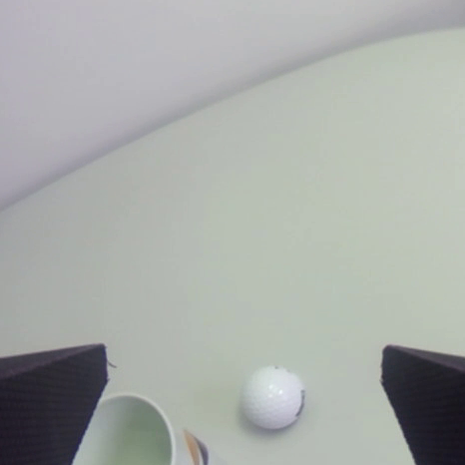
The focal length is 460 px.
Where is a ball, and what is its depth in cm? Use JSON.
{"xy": [273, 396], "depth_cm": 28.1}
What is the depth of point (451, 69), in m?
0.48
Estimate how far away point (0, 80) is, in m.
0.55
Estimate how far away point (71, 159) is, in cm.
67.4
